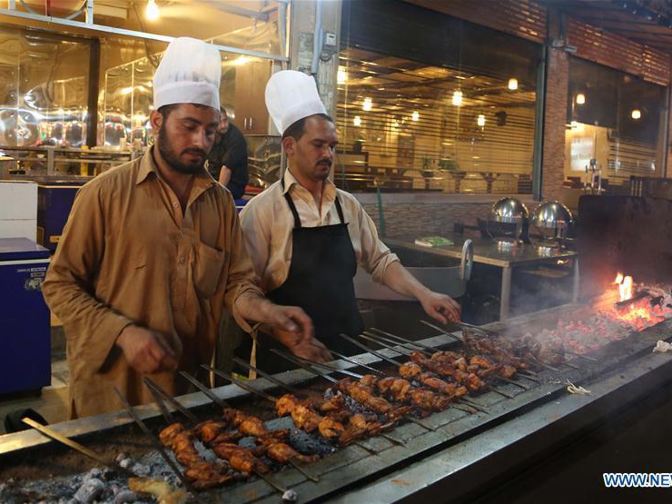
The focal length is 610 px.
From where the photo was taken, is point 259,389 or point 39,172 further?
point 39,172

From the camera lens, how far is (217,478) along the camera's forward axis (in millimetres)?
1780

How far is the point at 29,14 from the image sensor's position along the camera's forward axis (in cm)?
648

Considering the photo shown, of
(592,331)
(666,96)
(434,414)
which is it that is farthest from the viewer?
(666,96)

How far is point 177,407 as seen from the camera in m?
2.24

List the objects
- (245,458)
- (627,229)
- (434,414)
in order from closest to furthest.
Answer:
(245,458)
(434,414)
(627,229)

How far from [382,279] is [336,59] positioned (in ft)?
18.6

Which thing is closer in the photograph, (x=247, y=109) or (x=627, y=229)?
(x=627, y=229)

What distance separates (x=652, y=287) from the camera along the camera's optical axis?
5.15 metres

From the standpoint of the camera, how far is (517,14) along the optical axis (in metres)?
11.2

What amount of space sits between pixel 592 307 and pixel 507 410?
2.61 metres

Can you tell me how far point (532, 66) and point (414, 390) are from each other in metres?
10.9

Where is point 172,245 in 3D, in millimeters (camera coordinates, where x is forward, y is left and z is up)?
(2647, 711, 28)

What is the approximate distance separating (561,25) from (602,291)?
8.83m

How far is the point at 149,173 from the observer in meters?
2.62

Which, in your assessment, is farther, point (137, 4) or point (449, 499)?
point (137, 4)

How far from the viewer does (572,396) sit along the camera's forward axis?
103 inches

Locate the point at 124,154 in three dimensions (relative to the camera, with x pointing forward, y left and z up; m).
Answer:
(11.07, 3.83, 1.76)

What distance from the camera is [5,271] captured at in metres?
5.35

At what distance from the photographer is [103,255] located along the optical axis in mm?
2578

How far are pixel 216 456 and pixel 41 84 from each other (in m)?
13.7

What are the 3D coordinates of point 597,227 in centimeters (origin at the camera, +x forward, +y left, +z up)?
(514, -220, 21)

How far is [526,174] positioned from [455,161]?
2192 mm
